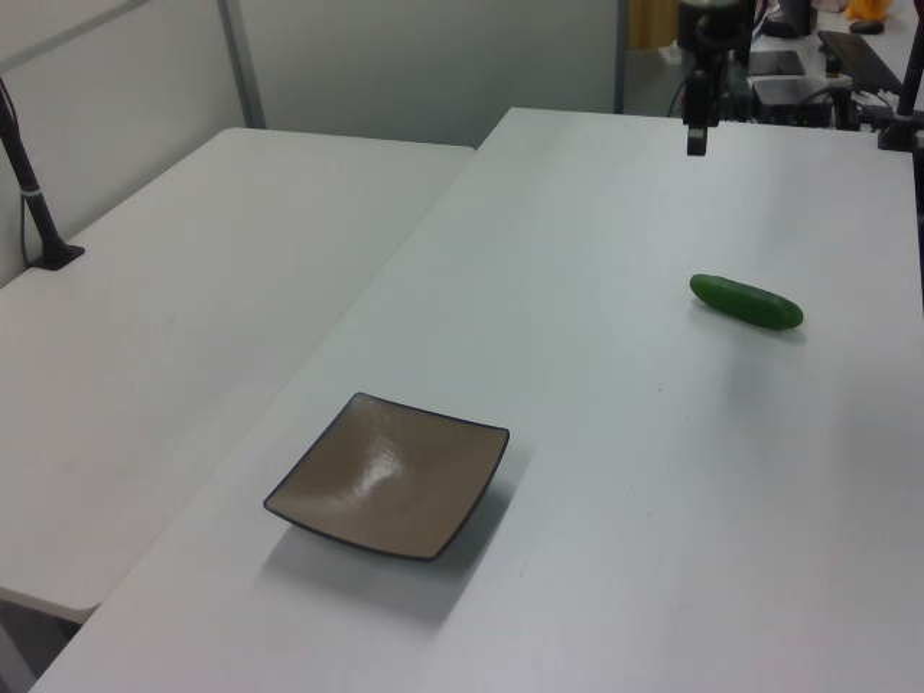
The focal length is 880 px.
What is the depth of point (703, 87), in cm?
98.1
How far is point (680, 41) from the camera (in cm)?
100.6
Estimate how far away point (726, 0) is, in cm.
95.2
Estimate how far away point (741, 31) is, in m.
0.991
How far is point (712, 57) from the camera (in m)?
0.995
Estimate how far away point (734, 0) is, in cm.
97.0
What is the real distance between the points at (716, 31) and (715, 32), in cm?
0.2
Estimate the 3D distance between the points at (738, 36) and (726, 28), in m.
0.023
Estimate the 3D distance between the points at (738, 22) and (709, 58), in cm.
4.8
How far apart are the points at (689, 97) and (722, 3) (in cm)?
10.3
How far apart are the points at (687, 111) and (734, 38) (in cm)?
9.3
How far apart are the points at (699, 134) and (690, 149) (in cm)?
2.1
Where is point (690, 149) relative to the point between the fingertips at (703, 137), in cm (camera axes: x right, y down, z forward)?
-2.7, 2.4, -4.4
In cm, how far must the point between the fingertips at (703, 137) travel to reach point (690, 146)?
5.8
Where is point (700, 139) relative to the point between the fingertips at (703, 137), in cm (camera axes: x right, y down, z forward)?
-1.9, 1.5, -5.6
